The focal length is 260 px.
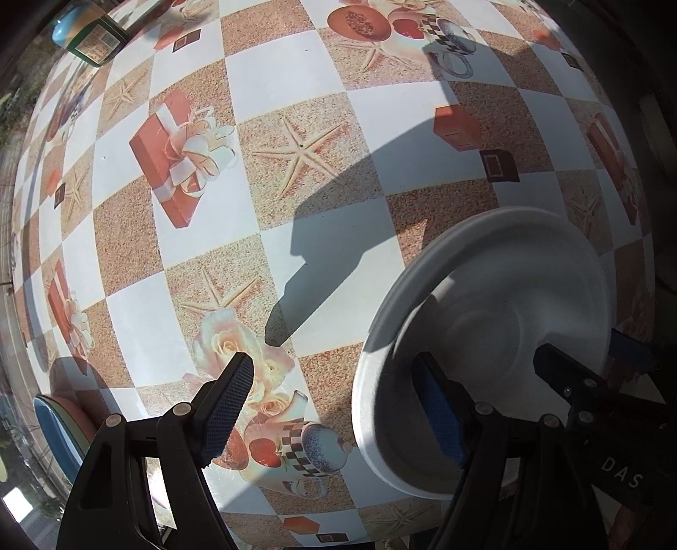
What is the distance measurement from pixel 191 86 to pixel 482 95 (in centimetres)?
25.4

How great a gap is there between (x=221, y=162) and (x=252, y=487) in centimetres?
30.2

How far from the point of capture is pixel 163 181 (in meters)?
0.167

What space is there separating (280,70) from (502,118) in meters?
0.187

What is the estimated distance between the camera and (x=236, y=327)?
178mm

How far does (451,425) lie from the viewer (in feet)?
0.237

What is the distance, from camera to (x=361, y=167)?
160 mm

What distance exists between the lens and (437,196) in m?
0.161

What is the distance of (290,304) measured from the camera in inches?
6.85

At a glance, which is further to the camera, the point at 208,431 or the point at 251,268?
the point at 251,268

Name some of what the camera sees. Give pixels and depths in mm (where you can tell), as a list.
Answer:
- green-labelled jar (91, 36)
- desk (305, 236): 167 mm
- white plate (499, 305)

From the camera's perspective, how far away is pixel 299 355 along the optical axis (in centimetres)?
17.9

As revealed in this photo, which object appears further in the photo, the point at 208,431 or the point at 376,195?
the point at 376,195

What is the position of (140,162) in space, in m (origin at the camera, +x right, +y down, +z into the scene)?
(-0.173, -0.112, 0.166)

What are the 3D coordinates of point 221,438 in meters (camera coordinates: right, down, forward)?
(-0.040, 0.054, 0.076)

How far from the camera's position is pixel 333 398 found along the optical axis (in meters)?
0.183

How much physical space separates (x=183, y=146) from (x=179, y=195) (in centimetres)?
4.3
